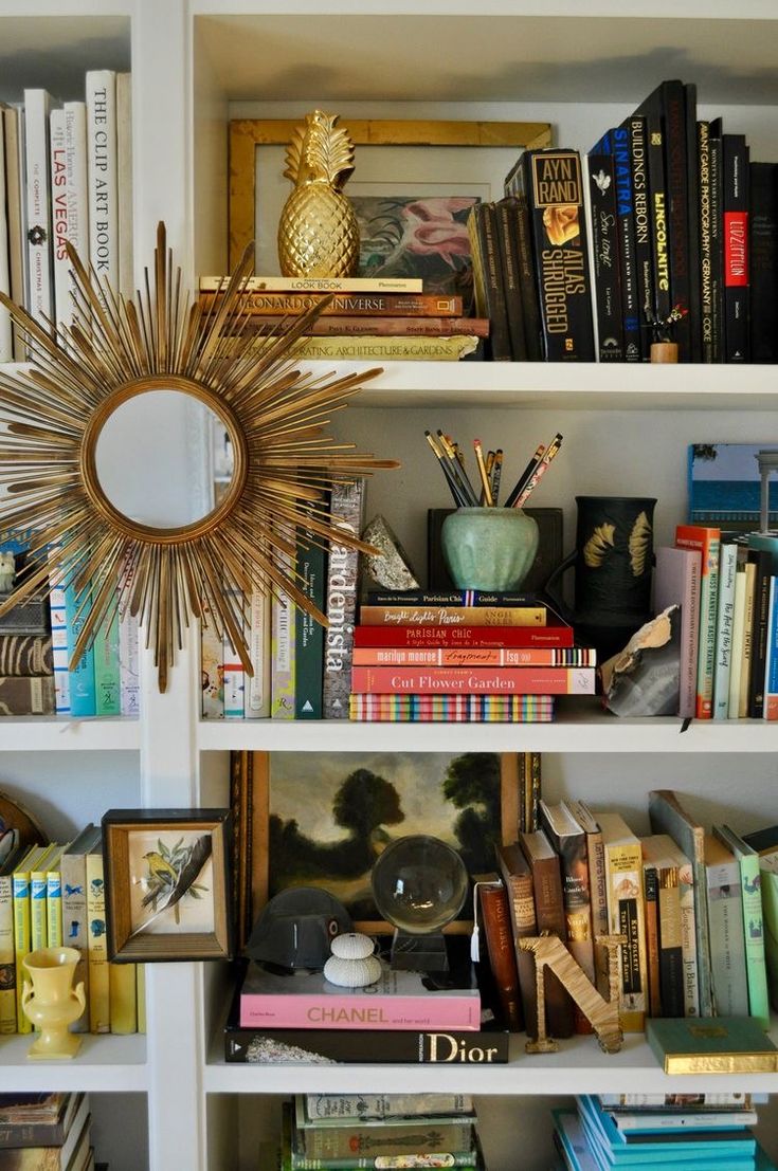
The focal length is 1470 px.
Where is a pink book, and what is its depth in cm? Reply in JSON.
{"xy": [478, 680], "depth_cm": 151.9}
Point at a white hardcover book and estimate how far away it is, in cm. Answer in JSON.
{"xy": [39, 204], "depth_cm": 151.1}
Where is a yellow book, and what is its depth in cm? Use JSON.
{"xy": [627, 914], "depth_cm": 161.2}
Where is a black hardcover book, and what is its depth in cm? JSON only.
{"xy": [676, 198], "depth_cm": 152.7}
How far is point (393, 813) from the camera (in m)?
1.77
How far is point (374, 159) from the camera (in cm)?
171.1
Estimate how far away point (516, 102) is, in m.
1.72
